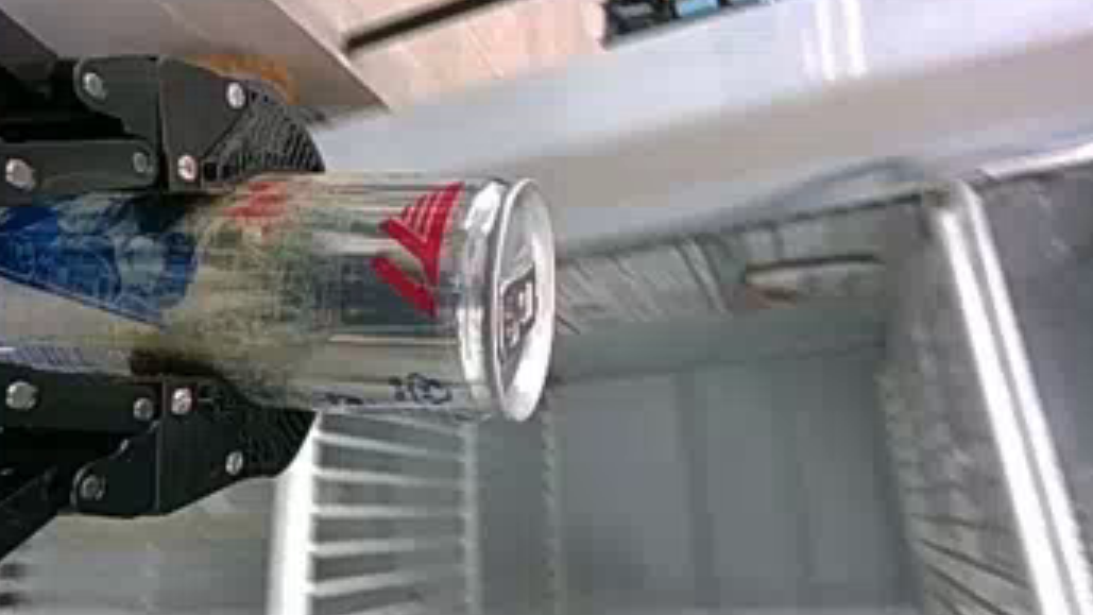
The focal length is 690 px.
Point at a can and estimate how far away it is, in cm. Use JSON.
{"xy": [352, 291], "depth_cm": 12.8}
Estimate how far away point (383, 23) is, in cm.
134.2
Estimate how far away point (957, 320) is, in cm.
23.4
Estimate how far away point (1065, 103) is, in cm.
23.0
